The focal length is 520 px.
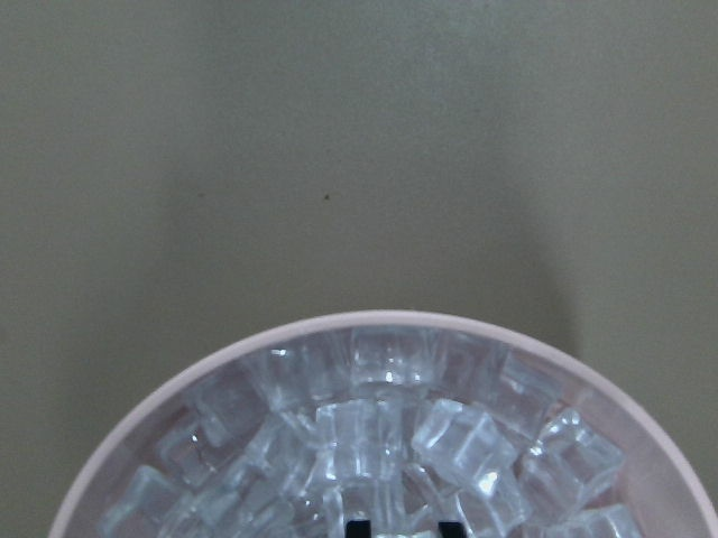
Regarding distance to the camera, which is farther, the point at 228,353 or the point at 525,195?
the point at 525,195

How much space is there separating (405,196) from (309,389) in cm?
10.0

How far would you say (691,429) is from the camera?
0.239 meters

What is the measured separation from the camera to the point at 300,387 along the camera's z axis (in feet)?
0.543

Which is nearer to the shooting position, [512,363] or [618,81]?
[512,363]

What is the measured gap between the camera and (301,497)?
171 mm

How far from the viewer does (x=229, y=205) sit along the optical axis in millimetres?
228

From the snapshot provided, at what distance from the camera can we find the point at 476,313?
0.233m

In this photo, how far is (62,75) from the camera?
0.727 ft

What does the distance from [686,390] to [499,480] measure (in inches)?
4.78

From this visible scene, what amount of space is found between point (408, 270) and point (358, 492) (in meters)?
0.097

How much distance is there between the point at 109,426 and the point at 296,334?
134 millimetres

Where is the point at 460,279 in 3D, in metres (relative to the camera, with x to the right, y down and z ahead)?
(0.045, 0.006, 0.231)

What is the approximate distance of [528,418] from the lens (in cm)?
17.4

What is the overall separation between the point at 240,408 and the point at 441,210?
0.392 feet

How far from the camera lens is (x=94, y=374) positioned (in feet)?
0.774

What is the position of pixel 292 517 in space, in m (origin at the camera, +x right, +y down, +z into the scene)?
(-0.023, 0.083, 0.173)

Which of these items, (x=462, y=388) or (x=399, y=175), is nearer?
(x=462, y=388)

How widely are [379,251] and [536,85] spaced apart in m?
0.098

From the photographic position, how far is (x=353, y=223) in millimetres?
229

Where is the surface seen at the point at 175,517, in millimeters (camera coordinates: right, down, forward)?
(-59, 80, 166)
